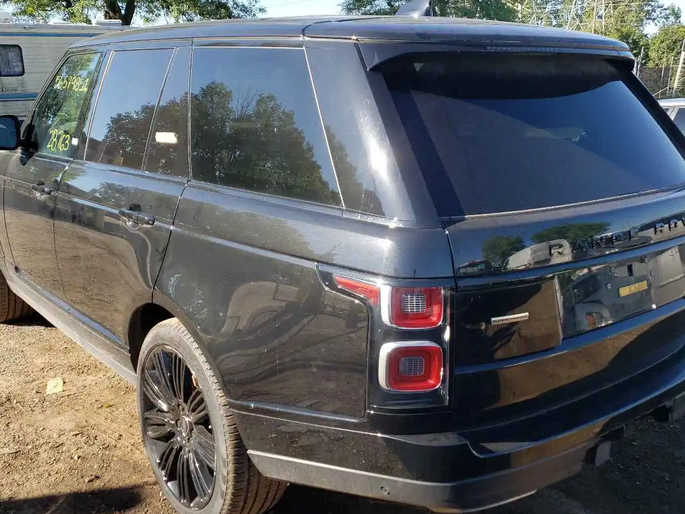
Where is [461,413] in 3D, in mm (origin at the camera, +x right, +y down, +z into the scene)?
(365, 480, 2142)

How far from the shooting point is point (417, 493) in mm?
2179

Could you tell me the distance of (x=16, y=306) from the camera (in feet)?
17.3

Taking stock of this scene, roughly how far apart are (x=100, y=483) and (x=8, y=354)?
1964mm

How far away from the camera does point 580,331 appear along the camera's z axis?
7.72 ft

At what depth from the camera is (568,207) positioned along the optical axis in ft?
7.75

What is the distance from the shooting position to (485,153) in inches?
91.9

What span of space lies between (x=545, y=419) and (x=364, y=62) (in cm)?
131

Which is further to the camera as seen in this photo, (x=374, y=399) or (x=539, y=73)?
(x=539, y=73)

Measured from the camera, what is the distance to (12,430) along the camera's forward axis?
382 centimetres

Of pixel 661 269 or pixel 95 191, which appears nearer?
pixel 661 269

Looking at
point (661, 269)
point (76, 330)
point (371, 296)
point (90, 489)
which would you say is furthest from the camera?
point (76, 330)

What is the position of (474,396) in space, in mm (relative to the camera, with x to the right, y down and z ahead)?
(402, 426, 2138)

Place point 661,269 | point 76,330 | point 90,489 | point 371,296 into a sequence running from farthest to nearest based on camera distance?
1. point 76,330
2. point 90,489
3. point 661,269
4. point 371,296

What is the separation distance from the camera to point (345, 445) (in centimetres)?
227

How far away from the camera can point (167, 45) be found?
10.7 feet

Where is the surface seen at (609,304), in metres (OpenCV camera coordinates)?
(0.92, 0.17, 2.43)

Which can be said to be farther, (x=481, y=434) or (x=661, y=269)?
(x=661, y=269)

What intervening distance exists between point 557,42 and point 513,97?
33 centimetres

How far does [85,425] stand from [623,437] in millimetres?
2783

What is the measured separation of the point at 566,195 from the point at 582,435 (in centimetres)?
81

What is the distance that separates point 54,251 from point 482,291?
2.72 meters

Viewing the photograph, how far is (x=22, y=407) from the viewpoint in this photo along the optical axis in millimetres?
4090
